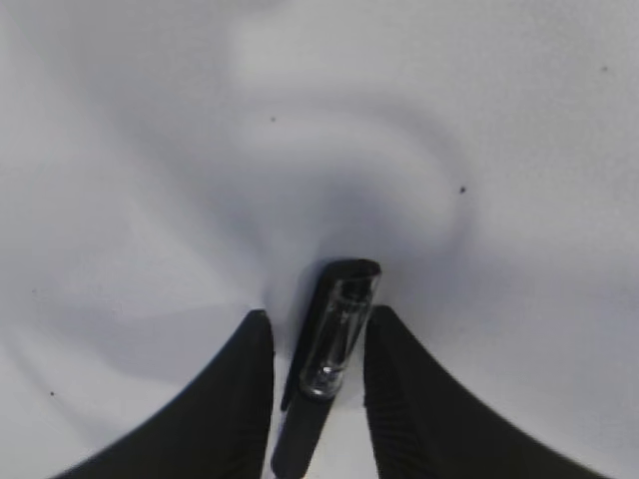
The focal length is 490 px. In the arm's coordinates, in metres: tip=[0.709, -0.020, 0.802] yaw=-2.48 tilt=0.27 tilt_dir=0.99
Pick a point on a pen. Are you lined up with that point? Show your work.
Pen: at (338, 330)
Where the gripper would land: (317, 323)
Error right in the image ≈ 0.007 m
Error up in the image ≈ 0.004 m
Image right, in the arm's axes = (cos(yaw), sin(yaw)) = (cos(-2.48), sin(-2.48)) = (-0.789, -0.614)
Image up, in the arm's axes = (-sin(yaw), cos(yaw)) = (0.614, -0.789)
Move = error right * image right + error up * image up = 0.007 * (-0.789, -0.614) + 0.004 * (0.614, -0.789) = (-0.003, -0.007) m
New position = tip + move = (0.709, -0.020) + (-0.003, -0.007) = (0.706, -0.027) m
Distance to move = sqrt((-0.003)^2 + (-0.007)^2) = 0.008 m
Lined up (within 0.02 m)? 0.008 < 0.02, so yes
